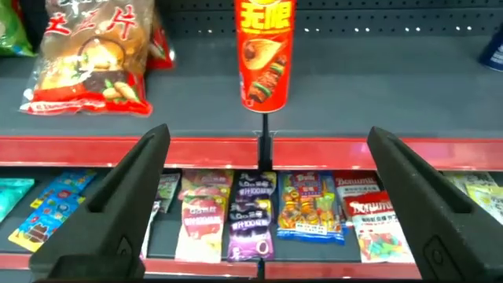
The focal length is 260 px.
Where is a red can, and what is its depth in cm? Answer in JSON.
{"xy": [263, 51], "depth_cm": 28.9}
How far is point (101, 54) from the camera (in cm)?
34.1
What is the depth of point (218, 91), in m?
0.38
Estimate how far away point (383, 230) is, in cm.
63.0
